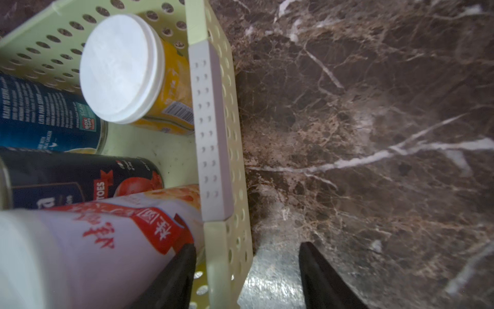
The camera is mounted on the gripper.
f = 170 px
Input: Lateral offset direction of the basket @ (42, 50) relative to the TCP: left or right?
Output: left
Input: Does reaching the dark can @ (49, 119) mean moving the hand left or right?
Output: left
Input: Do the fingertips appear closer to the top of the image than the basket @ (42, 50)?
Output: no
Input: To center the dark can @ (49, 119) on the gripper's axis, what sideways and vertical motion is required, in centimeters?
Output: left: 19.2 cm, up: 4.2 cm
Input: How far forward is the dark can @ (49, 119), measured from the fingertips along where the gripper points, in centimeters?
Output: 10.0 cm
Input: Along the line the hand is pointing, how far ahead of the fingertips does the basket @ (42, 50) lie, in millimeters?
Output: 112 mm
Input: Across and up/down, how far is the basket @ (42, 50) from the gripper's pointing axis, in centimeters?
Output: left: 18.3 cm, up: 9.6 cm
